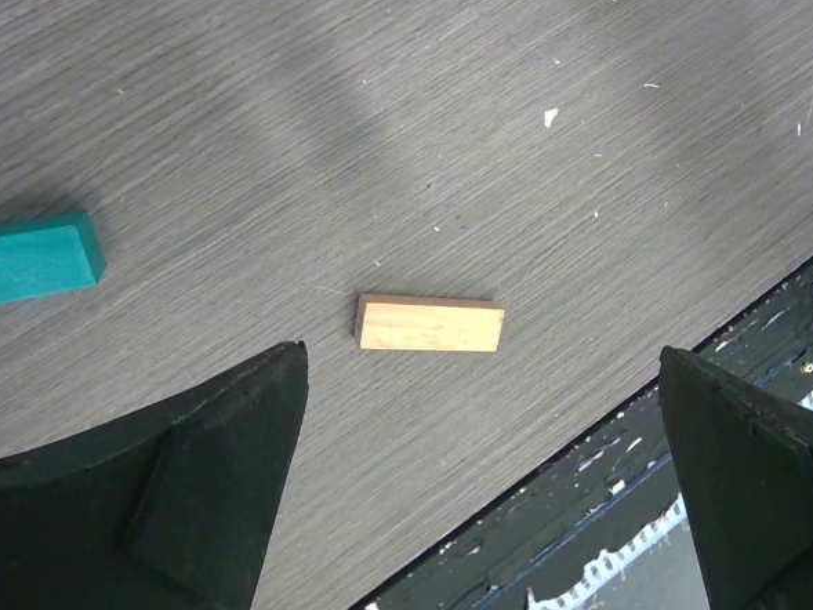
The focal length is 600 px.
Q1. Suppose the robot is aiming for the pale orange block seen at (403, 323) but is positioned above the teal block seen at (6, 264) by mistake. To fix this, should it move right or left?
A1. Right.

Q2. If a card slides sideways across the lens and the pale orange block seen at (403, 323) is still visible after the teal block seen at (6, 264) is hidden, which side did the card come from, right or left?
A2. Left.

